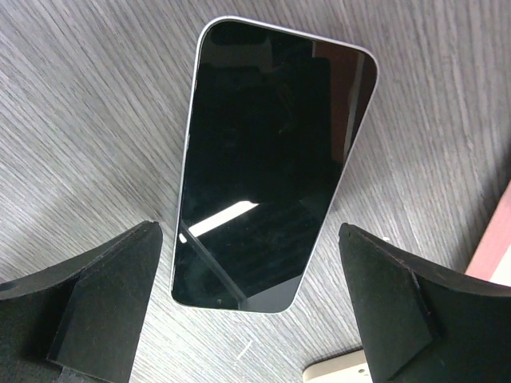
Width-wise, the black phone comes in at 7.0 centimetres.
